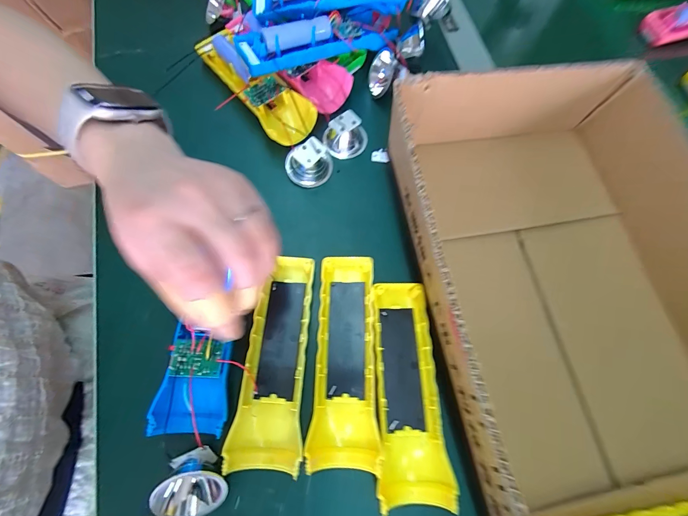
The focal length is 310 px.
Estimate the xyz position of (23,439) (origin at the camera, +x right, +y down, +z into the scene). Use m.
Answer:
(-0.207, 0.118, 0.200)

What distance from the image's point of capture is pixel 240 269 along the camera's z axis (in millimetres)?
168

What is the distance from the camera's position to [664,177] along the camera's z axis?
258mm

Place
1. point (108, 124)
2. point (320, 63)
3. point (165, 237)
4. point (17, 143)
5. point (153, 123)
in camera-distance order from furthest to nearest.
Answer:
point (17, 143)
point (320, 63)
point (153, 123)
point (108, 124)
point (165, 237)

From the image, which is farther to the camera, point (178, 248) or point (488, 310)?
point (488, 310)

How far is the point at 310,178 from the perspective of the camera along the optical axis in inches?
11.54

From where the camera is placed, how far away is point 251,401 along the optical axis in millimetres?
230

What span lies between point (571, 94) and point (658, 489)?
0.309m

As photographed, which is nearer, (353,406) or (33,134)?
(353,406)

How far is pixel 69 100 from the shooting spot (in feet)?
0.632

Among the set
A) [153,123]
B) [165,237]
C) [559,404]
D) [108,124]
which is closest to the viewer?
[165,237]

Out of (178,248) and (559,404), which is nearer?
(178,248)

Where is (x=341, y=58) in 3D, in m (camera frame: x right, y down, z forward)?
(-0.003, -0.215, 0.332)

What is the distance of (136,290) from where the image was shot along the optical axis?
11.18 inches

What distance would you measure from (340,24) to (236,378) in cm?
32.7

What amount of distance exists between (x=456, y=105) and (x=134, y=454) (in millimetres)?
386

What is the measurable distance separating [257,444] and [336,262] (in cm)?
15.0

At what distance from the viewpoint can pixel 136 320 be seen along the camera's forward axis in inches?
11.09

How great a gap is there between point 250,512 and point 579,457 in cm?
24.8

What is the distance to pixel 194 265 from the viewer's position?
15.6cm

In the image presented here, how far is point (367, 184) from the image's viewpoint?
309mm

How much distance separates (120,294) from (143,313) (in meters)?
0.026

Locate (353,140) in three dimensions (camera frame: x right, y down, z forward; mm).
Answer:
(10, -118, 310)
